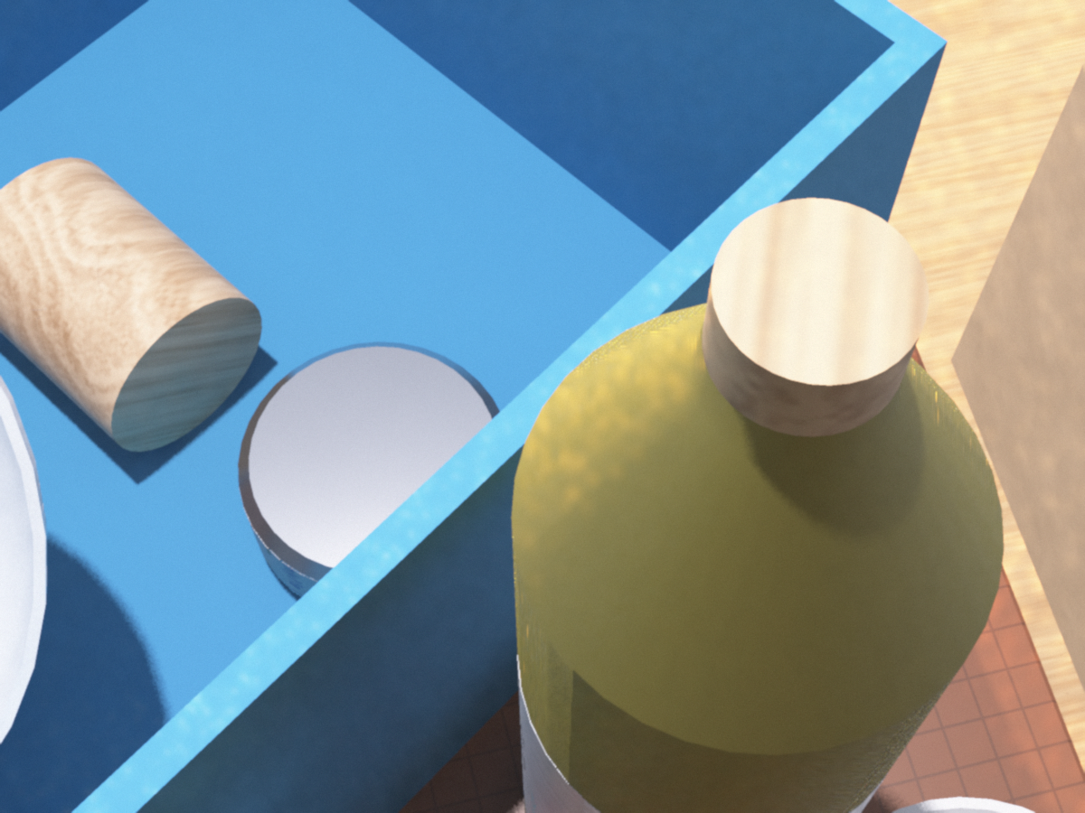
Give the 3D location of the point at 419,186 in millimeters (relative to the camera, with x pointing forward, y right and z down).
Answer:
(612, -44, -79)

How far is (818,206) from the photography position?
241mm

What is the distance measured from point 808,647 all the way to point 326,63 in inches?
16.55

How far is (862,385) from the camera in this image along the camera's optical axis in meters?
0.230

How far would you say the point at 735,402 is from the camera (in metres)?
0.243

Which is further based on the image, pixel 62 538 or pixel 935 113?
pixel 935 113

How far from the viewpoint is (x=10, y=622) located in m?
0.437

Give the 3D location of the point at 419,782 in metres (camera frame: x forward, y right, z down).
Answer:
(0.511, -0.037, 0.113)

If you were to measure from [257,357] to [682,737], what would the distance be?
0.327 meters

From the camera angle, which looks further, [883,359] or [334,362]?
[334,362]

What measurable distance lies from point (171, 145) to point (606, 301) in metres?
0.171

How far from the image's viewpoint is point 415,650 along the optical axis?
0.420m

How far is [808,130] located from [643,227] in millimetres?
185

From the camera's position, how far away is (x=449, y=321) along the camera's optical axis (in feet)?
1.926

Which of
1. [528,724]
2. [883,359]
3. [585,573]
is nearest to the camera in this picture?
[883,359]

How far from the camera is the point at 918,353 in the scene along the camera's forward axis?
1.922 feet

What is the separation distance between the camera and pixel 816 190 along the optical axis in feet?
1.402

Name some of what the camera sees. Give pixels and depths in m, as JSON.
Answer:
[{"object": "can", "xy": [350, 449], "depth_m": 0.526}, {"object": "cylinder", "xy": [117, 305], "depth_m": 0.519}]
